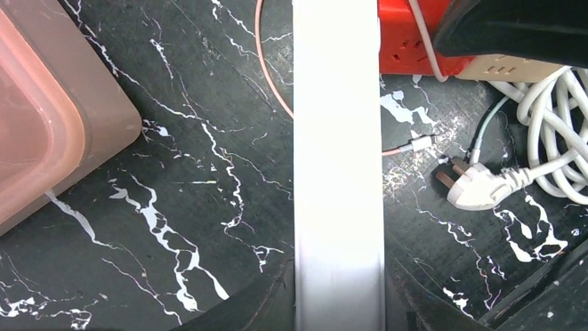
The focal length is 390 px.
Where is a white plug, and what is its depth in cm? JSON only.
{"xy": [481, 189], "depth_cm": 26.1}
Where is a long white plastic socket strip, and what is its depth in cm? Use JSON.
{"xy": [337, 35], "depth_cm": 12.9}
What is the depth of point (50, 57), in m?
0.175
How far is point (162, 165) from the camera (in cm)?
27.7
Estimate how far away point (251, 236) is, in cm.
29.6
